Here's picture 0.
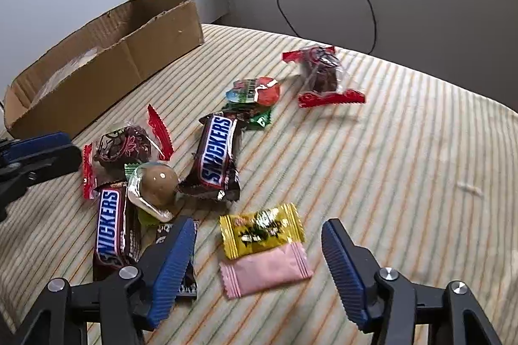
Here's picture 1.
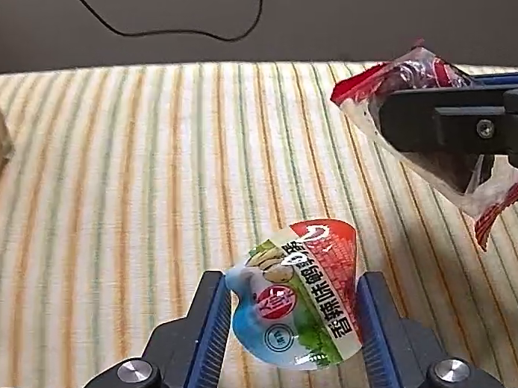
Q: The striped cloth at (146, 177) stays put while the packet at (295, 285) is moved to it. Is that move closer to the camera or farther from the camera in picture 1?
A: Farther
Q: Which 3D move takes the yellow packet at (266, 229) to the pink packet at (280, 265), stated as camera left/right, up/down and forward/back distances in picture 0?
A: 0.7 cm right, then 1.8 cm down, then 1.2 cm back
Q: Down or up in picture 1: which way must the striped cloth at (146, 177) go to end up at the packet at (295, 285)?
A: Down
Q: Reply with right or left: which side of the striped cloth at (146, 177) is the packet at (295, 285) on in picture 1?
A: Right
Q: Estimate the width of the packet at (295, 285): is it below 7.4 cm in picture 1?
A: Yes
